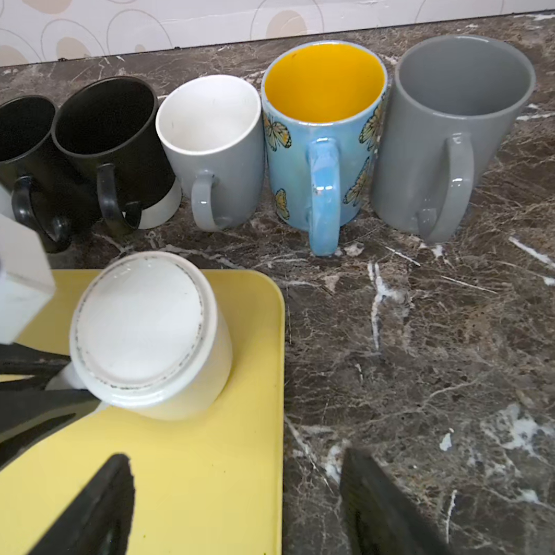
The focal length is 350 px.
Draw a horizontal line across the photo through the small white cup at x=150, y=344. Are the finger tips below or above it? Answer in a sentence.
In the photo, the finger tips are below the small white cup at x=150, y=344.
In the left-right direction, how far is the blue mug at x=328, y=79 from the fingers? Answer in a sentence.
I need to move sideways to line up with the blue mug at x=328, y=79, and the move is 7.3 cm right.
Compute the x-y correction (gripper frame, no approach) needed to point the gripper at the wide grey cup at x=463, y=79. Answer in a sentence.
In the tool frame, pointing the fingers straight at the wide grey cup at x=463, y=79 calls for a shift of 16.7 cm right and 8.8 cm up.
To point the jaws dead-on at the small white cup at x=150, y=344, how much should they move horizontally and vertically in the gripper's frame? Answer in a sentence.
In the tool frame, pointing the fingers straight at the small white cup at x=150, y=344 calls for a shift of 4.4 cm left and 2.9 cm down.
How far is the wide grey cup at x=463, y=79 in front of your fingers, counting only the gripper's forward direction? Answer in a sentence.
The forward distance from the fingertips along the tool axis to the wide grey cup at x=463, y=79 is 22.1 cm.
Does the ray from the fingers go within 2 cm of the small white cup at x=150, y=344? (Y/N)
N
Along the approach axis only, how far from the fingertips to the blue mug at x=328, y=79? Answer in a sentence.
To be level with the blue mug at x=328, y=79, the gripper must still advance 24.3 cm.
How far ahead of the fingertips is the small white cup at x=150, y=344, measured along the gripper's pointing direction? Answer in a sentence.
The axial distance from the jaws to the small white cup at x=150, y=344 is 8.7 cm.
